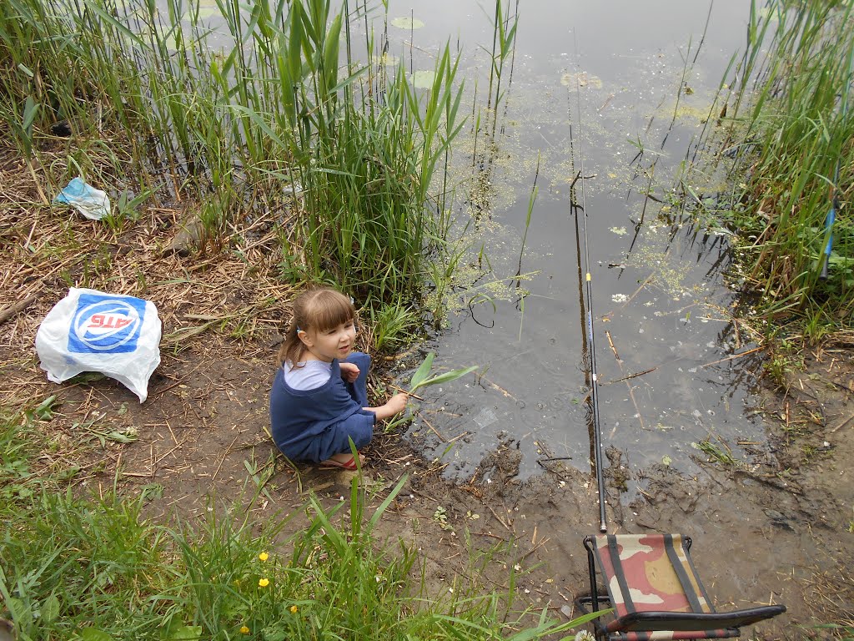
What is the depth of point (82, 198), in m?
2.924
